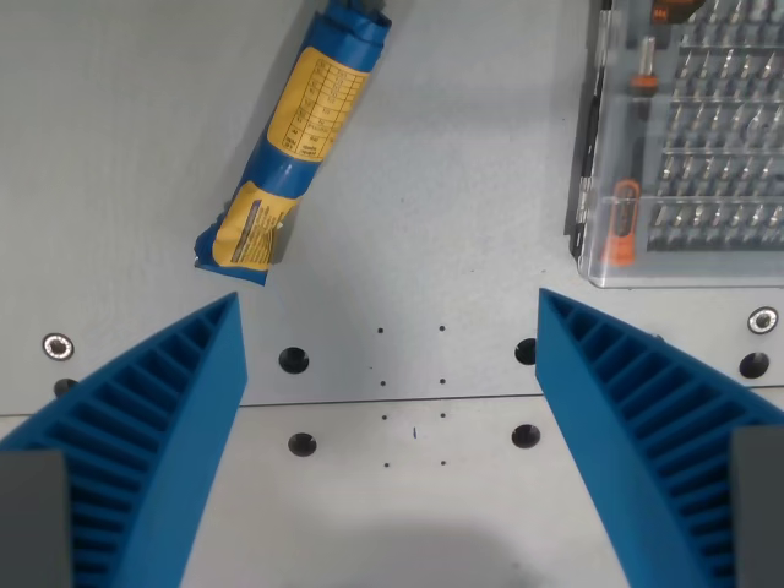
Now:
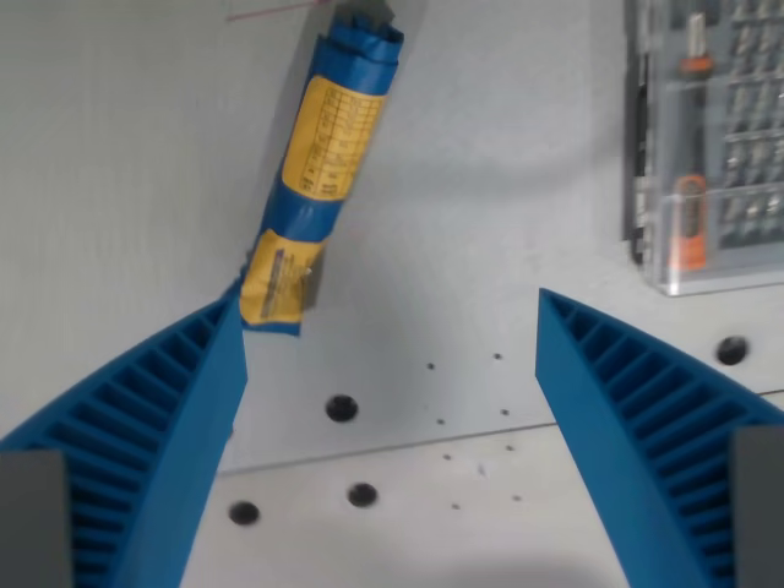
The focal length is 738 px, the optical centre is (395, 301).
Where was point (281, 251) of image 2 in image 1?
[258, 202]
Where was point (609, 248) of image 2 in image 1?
[550, 239]
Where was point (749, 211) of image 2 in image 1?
[676, 219]
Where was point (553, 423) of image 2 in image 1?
[484, 396]
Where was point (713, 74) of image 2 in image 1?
[658, 92]
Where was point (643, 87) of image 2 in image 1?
[596, 97]
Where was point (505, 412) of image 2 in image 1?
[442, 381]
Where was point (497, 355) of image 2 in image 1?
[442, 327]
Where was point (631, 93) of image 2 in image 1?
[586, 101]
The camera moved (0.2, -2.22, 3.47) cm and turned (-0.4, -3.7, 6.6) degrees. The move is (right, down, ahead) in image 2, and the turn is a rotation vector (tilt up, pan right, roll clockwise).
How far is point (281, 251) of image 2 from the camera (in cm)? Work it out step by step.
Match in image 1: (258, 202)
Lens distortion: small
Without the rotation = (258, 202) rotated by (0.4, 3.7, -6.6) degrees = (296, 211)
Disparity in y = 211 - 251 = -40 px
Pixels from centre = 211 - 301 = -90 px
Depth = (focal length · move down - pixels from centre · move ahead) / disparity = (738 · (-2.22) - (-90) · 3.47) / (-40) = (-1638.36 - (-312.3)) / (-40) = -1326.06 / (-40) = 33.2 cm
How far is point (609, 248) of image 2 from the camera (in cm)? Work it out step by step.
Match in image 1: (550, 239)
Lens distortion: small
Without the rotation = (550, 239) rotated by (0.4, 3.7, -6.6) degrees = (592, 212)
Disparity in y = 212 - 248 = -36 px
Pixels from centre = 212 - 301 = -89 px
Depth = (focal length · move down - pixels from centre · move ahead) / disparity = (738 · (-2.22) - (-89) · 3.47) / (-36) = (-1638.36 - (-308.83)) / (-36) = -1329.53 / (-36) = 36.9 cm
